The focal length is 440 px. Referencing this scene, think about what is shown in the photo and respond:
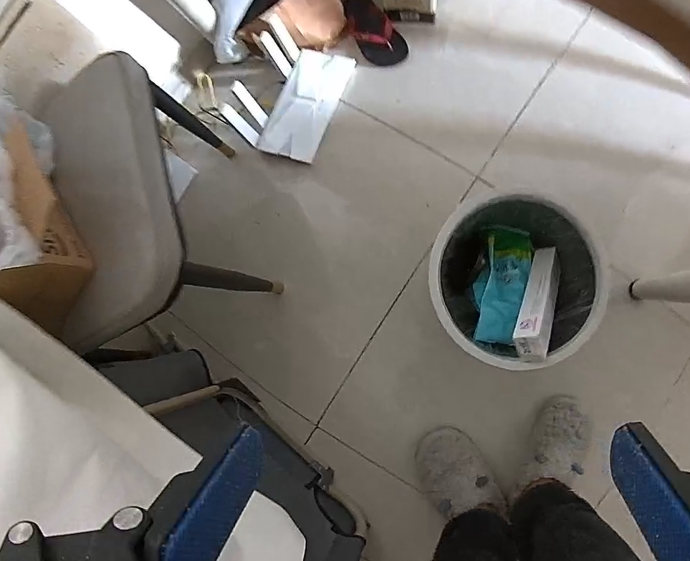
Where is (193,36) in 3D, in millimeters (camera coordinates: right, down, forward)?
(-393, -580, 907)

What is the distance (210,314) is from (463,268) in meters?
0.584

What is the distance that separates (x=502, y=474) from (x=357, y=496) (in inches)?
12.41

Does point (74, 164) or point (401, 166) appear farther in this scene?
point (401, 166)

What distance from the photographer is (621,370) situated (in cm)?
78.6

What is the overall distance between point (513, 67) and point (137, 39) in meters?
0.876

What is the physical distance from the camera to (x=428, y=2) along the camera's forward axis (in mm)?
875

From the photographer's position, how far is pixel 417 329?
878mm

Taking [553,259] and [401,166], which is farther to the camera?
[401,166]

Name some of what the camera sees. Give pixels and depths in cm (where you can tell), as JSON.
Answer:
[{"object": "white carton", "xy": [536, 304], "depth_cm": 55.3}, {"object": "sandal", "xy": [377, 35], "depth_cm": 95.7}, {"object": "cardboard box", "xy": [47, 250]}, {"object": "tiled floor", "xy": [402, 185], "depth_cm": 91.6}, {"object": "teal-and-green packet", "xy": [502, 282], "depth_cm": 62.2}, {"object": "grey chair", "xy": [122, 200], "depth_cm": 50.3}]

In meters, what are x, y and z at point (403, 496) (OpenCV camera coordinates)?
(0.108, 0.456, 0.847)

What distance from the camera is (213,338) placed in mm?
972

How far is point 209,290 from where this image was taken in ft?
3.228

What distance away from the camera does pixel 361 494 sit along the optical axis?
86.5cm

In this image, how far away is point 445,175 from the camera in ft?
2.954

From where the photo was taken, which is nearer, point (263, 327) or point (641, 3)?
point (641, 3)

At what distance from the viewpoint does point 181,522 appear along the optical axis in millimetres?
75

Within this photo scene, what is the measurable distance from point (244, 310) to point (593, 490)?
87.3 cm
